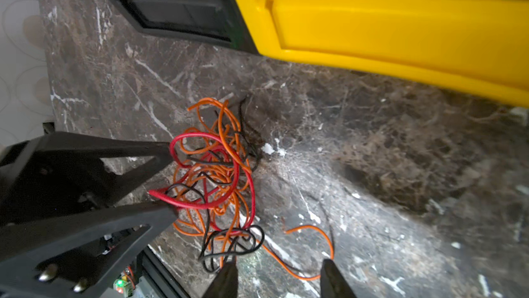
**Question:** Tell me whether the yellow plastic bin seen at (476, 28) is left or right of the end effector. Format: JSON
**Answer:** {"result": "right"}

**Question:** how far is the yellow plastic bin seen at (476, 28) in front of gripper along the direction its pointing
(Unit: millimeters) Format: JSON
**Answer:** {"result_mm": 5}

